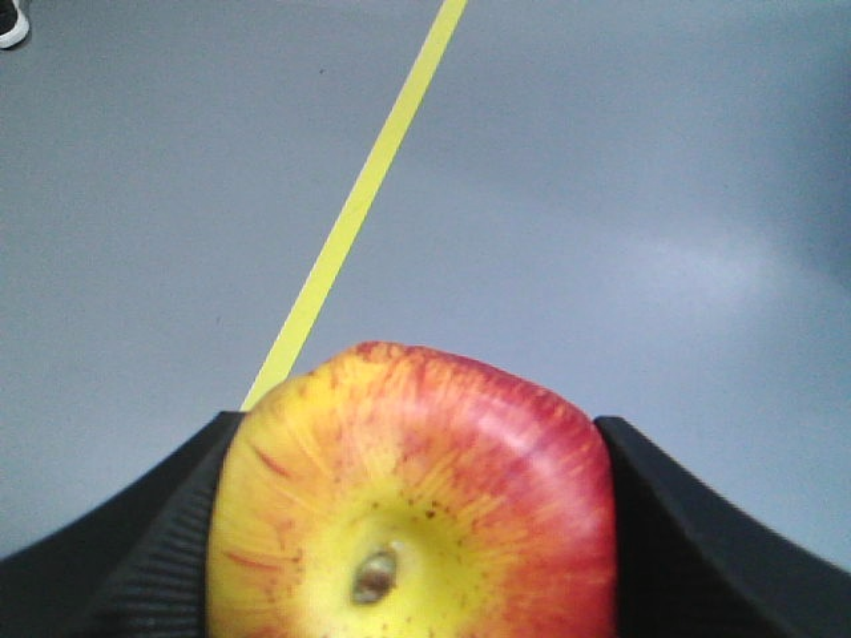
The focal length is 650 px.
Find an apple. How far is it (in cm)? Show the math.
Pixel: (412, 492)
Edges: (218, 489), (612, 489)
Span in pixels = 612 - 218 = 394 px
Real span ~ 5.9 cm
Distance = focal length * real span / span in pixels = 650 * 5.9 / 394 = 9.7 cm
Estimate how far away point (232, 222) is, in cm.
144.2
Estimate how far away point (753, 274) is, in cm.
122.8
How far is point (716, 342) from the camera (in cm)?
118.1
